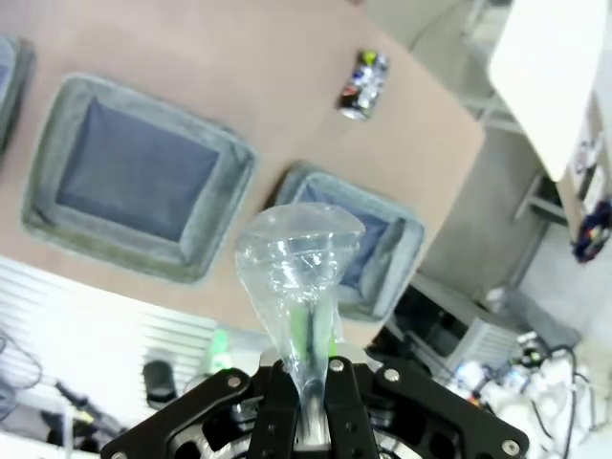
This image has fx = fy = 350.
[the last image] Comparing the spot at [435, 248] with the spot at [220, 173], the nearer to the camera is the spot at [220, 173].
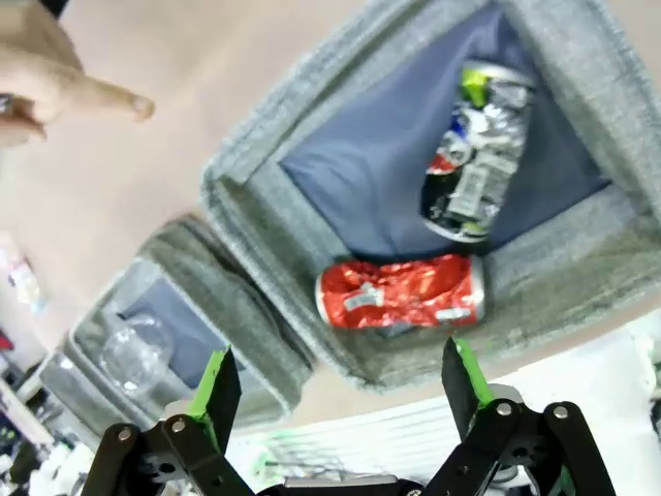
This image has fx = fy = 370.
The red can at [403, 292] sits 0.27 meters from the camera.
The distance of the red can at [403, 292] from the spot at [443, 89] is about 0.15 meters.
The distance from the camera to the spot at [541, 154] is 0.23 meters.
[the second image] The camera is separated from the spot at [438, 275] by 0.26 meters.
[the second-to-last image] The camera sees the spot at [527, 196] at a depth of 2.53 meters.
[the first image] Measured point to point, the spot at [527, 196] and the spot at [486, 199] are 0.59 meters apart.
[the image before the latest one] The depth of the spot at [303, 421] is 0.09 meters.
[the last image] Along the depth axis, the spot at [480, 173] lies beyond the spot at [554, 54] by 0.06 meters.
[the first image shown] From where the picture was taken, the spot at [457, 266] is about 2.44 meters away.
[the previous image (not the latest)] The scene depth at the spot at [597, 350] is 2.06 meters.
